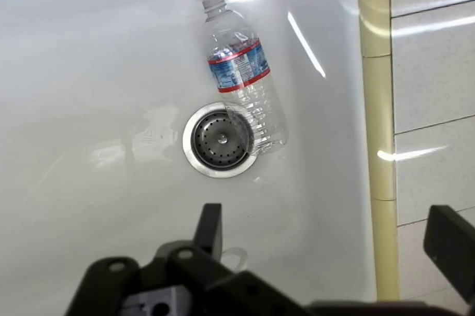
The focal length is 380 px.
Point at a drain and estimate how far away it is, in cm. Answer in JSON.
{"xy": [218, 156], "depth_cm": 50.1}
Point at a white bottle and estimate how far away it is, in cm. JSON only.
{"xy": [239, 66], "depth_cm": 43.3}
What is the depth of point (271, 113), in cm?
48.1
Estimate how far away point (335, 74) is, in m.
0.426
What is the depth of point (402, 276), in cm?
52.3
